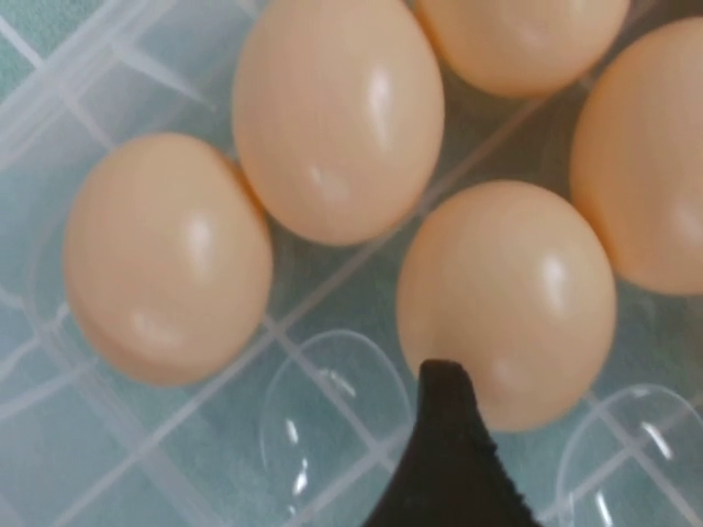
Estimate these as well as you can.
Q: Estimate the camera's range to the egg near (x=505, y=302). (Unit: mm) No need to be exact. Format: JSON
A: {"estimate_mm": 128}
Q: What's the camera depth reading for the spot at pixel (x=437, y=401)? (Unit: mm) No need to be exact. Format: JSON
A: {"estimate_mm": 97}
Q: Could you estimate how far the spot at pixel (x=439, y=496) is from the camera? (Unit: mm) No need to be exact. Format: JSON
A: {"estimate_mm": 71}
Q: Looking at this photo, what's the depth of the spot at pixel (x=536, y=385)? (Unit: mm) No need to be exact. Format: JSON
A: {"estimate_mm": 130}
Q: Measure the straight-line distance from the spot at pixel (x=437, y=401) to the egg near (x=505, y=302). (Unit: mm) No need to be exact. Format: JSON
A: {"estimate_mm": 38}
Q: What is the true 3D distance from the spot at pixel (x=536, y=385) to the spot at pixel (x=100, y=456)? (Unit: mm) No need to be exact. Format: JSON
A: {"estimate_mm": 172}
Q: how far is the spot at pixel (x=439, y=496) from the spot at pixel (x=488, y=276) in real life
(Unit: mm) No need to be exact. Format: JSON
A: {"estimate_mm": 66}
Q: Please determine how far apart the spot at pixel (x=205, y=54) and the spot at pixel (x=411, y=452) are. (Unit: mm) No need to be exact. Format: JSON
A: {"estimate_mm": 153}
